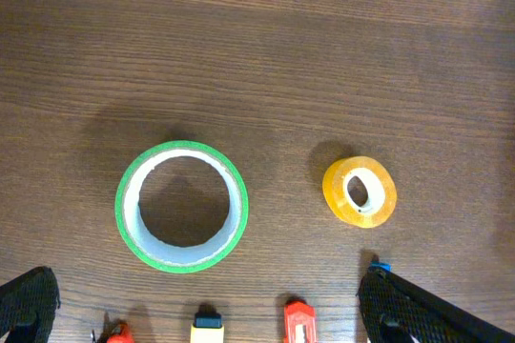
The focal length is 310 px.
If the picture were gradually cropped from its left side, which of the green tape roll @ (172, 258) or the yellow tape roll @ (367, 215) would survive longer? -> The yellow tape roll.
If this shot were displayed mirrored, like a selfie preview, is the yellow tape roll @ (367, 215) on the left or right of the green tape roll @ (172, 258)? -> Left.
